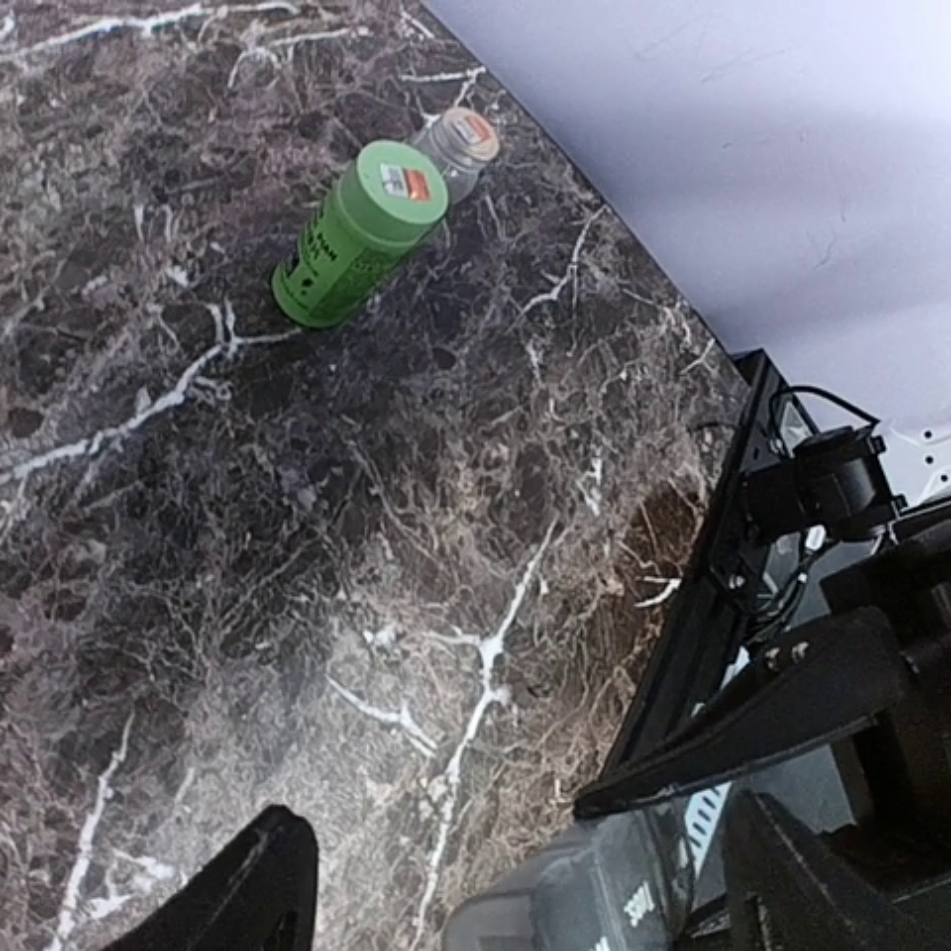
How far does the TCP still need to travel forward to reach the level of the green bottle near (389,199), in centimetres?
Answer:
Along where the gripper points, the separation between its tips and the green bottle near (389,199) is 24.6 cm.
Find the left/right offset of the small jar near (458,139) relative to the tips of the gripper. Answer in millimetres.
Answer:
To line the gripper up with the small jar near (458,139), it needs to move 30 mm left.
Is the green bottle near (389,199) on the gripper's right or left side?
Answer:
To center on the green bottle near (389,199), the arm must translate left.
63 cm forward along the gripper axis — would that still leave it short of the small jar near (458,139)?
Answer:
No
